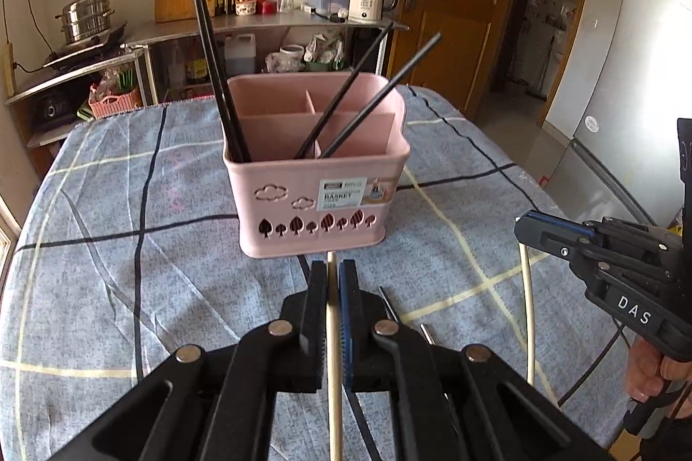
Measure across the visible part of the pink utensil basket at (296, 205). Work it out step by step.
Actual span ≈ 13.8 cm
Opposite edges: (227, 168), (408, 154)
Apparent span = sqrt((408 - 227)^2 + (168 - 154)^2) = 182 px
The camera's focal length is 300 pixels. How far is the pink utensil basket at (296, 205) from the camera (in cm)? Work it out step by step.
Depth = focal length * actual span / apparent span = 300 * 13.8 / 182 = 22.7 cm
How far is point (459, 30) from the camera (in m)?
1.356
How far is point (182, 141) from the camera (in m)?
0.395
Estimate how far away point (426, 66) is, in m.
1.464
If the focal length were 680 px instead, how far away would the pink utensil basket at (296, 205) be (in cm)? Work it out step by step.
Depth = focal length * actual span / apparent span = 680 * 13.8 / 182 = 51.6 cm
